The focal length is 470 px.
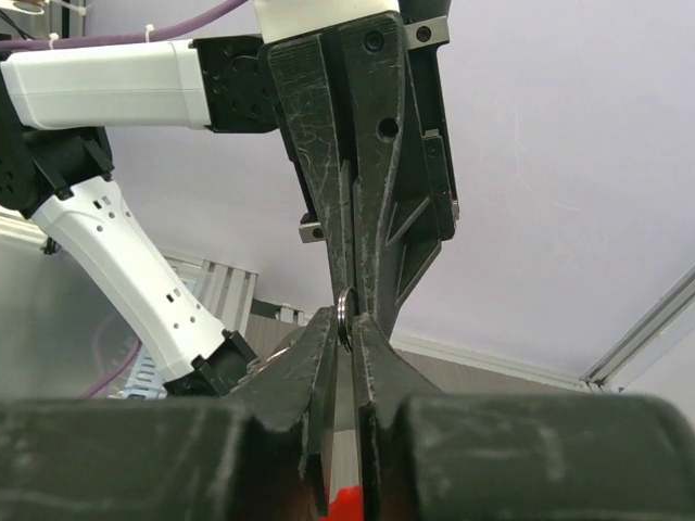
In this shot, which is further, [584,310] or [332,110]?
[584,310]

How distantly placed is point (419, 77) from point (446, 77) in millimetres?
449

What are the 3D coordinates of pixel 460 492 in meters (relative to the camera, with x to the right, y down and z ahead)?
(0.008, 0.015, 0.031)

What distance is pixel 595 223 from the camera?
29.54 inches

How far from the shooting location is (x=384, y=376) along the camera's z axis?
9.1 cm

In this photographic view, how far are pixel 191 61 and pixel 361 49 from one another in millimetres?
162

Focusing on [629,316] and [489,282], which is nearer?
[489,282]

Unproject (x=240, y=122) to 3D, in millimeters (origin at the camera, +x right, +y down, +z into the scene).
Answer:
(-67, -87, 297)

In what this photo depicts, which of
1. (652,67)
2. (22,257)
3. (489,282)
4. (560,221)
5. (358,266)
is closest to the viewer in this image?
(358,266)

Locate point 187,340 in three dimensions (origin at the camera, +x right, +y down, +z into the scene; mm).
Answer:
(-149, 74, 438)

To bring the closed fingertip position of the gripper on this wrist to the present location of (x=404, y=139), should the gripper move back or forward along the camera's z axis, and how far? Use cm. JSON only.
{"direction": "forward", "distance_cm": 4.6}

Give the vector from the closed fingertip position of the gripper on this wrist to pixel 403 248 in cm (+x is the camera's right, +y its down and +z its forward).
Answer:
(2.6, -2.5, 5.5)

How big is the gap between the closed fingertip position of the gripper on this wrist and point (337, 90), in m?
0.092

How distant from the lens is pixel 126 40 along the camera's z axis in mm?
334

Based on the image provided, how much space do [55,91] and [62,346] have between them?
0.343m

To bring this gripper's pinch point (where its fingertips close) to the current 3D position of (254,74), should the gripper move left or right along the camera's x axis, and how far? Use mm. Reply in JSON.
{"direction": "left", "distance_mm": 53}

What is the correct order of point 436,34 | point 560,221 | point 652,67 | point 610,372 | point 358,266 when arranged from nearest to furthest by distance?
1. point 358,266
2. point 436,34
3. point 652,67
4. point 560,221
5. point 610,372

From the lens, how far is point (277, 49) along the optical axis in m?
0.180

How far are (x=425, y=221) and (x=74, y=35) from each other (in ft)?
1.805

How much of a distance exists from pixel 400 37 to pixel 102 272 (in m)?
0.359

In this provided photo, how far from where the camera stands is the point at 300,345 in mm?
110

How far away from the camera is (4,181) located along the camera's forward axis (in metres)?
0.383

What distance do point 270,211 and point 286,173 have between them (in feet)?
0.229

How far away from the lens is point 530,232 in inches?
29.79

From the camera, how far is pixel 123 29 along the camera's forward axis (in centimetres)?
56.2

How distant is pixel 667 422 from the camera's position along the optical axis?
1.32 inches

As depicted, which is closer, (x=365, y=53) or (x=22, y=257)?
(x=365, y=53)
